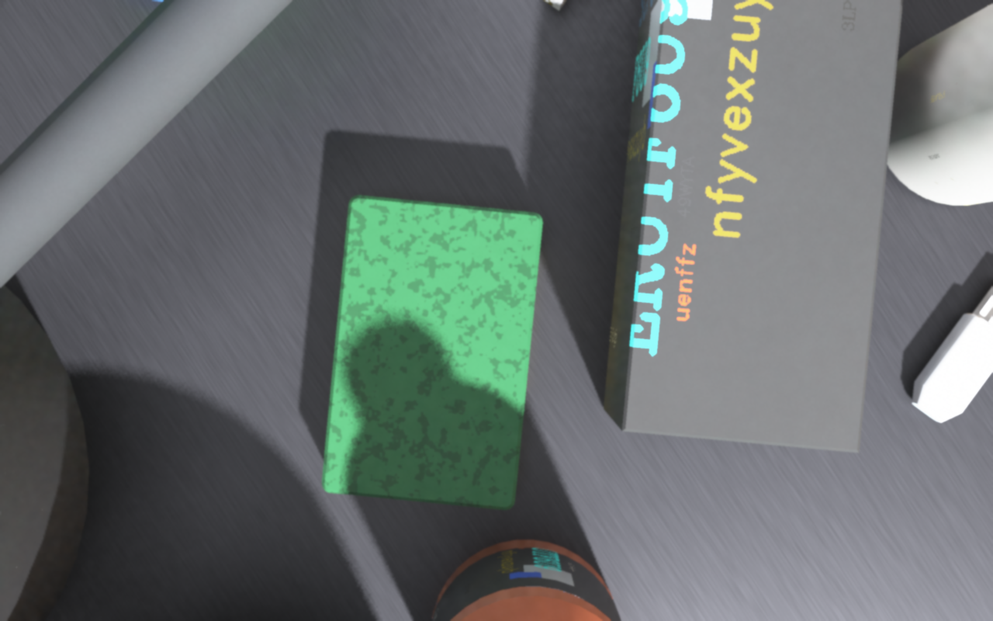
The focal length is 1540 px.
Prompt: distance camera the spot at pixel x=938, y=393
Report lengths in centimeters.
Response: 47.2cm.

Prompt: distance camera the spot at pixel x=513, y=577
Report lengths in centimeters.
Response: 42.5cm.

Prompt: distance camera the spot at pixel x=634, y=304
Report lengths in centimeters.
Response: 41.3cm.

